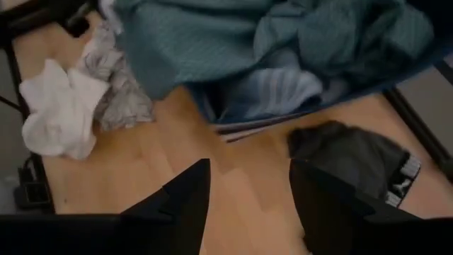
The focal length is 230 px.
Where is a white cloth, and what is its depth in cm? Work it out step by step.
Position in the image: (61, 95)
Edges: (48, 154), (66, 74)
Size in the image = √((66 - 48)² + (154 - 74)²) = 82 px
Actual size ≈ 17.7 cm
Distance from the camera = focal length · actual size / size in the image = 230 · 17.7 / 82 = 49.6 cm
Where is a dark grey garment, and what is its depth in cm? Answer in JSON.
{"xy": [350, 151], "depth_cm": 43.2}
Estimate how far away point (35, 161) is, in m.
0.49
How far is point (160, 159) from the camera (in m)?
0.48
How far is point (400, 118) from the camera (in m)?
0.47
